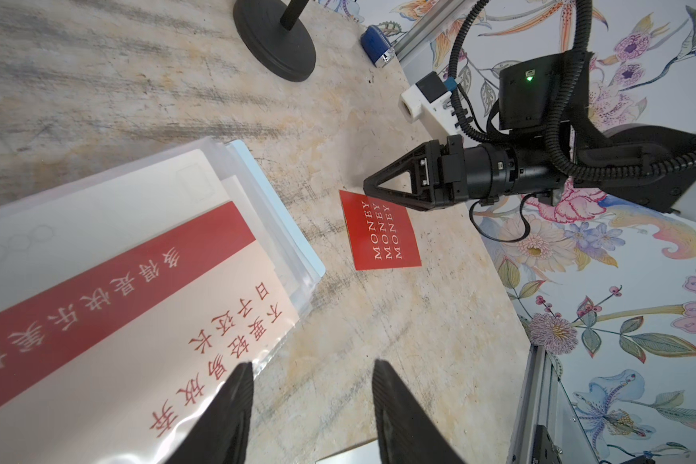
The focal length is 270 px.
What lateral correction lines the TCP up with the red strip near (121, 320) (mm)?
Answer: Roughly 93 millimetres to the left.
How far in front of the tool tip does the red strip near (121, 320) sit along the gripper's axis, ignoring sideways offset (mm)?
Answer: 33 millimetres along the approach axis.
